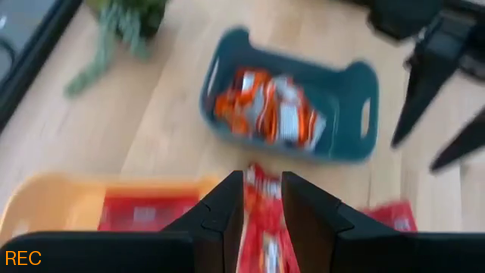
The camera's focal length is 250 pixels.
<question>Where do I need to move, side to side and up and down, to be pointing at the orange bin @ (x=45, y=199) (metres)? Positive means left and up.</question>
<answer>(0.209, -0.084)</answer>
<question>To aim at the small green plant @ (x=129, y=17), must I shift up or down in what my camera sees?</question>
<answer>up</answer>
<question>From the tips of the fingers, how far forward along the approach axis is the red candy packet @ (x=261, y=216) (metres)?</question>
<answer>0.156</answer>
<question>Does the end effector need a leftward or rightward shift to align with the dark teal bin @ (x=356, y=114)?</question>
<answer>right</answer>
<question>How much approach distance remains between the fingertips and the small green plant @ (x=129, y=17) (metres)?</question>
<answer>0.240</answer>
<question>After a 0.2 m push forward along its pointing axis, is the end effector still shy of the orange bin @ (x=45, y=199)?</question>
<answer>no</answer>
